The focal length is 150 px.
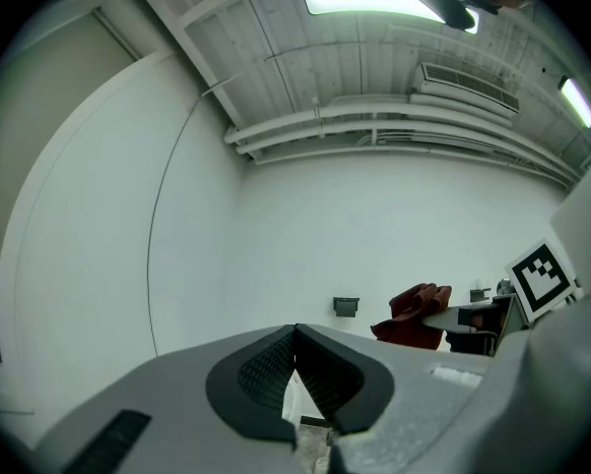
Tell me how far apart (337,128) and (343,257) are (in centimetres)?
122.4

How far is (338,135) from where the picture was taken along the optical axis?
1.724 m

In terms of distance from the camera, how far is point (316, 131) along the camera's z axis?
1.360 m

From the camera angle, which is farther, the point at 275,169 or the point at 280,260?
the point at 275,169

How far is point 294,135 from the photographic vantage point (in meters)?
1.435

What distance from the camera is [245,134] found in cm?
142.6

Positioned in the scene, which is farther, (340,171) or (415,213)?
(340,171)

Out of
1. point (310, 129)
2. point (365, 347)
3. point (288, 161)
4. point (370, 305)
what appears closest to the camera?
point (365, 347)

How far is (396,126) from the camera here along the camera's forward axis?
1.122 metres

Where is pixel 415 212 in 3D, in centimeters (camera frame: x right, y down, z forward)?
(104.0, -22.8, 112.6)

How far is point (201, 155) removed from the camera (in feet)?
4.070

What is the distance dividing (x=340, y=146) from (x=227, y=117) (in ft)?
4.699

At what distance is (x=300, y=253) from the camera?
1288mm

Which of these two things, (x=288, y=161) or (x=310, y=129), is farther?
(x=288, y=161)

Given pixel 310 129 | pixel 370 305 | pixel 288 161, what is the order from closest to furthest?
pixel 370 305 < pixel 310 129 < pixel 288 161

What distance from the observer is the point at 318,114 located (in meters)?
1.175

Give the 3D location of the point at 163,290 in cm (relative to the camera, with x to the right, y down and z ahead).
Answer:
(-90.7, 35.6, 82.9)

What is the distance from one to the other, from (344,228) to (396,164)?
93.0cm

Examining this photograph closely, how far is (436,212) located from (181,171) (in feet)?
7.174

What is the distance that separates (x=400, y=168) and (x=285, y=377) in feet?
5.963

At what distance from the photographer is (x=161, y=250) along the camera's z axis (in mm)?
864

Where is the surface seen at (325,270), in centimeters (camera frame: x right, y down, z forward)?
(23.7, 26.1, 117.9)

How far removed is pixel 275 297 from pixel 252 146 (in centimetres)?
160.4
